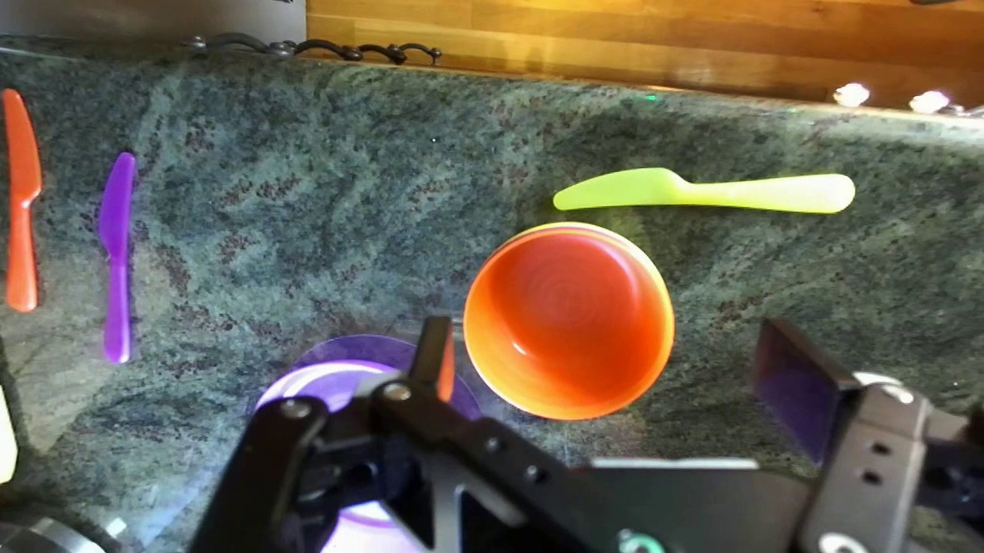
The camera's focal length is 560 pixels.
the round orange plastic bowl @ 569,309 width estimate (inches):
4.9
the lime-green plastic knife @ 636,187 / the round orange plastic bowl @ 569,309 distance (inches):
3.6
